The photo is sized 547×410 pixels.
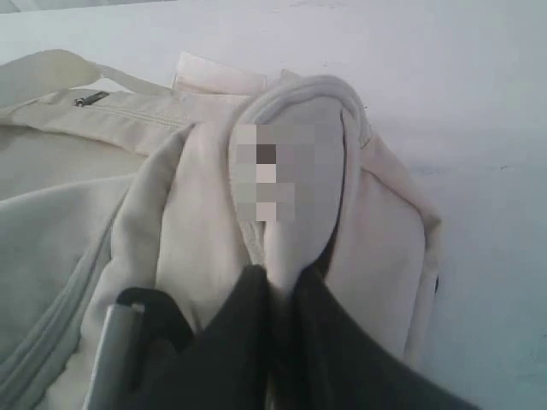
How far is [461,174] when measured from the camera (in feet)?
1.045

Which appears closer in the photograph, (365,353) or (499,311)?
(365,353)

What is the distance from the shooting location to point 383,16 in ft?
1.455

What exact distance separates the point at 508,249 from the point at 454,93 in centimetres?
14.8

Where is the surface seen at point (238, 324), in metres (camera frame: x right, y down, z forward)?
(-0.007, 0.028, 0.086)

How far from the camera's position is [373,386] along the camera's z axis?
64 mm

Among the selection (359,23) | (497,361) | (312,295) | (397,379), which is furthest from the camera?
(359,23)

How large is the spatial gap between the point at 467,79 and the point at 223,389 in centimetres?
37.3

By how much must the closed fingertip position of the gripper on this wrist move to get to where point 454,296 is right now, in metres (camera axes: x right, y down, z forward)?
(0.114, 0.036, 0.151)

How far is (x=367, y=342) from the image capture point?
7.8 cm

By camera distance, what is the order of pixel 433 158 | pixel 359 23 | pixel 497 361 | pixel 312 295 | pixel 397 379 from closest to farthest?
pixel 397 379 < pixel 312 295 < pixel 497 361 < pixel 433 158 < pixel 359 23

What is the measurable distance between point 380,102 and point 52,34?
0.475 m

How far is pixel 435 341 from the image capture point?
259mm

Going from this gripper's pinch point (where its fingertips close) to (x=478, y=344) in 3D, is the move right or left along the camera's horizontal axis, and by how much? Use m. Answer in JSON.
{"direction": "right", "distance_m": 0.120}

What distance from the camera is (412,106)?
0.367 meters

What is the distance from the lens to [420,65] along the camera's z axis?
39.2 cm

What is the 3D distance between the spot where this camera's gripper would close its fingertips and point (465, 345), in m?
0.185

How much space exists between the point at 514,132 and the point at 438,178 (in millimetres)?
71

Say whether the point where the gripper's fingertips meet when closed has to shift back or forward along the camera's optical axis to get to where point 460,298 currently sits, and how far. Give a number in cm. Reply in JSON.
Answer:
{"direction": "forward", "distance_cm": 15.0}

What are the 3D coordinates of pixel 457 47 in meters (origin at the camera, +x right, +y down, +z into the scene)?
(0.170, -0.129, 0.393)

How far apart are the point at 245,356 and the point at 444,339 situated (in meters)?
0.223

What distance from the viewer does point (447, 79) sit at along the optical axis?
1.226ft

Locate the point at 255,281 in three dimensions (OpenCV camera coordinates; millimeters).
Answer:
(-5, 24, 105)

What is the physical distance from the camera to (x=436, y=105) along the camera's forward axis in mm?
361

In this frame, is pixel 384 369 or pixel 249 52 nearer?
pixel 384 369

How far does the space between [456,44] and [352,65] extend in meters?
0.096
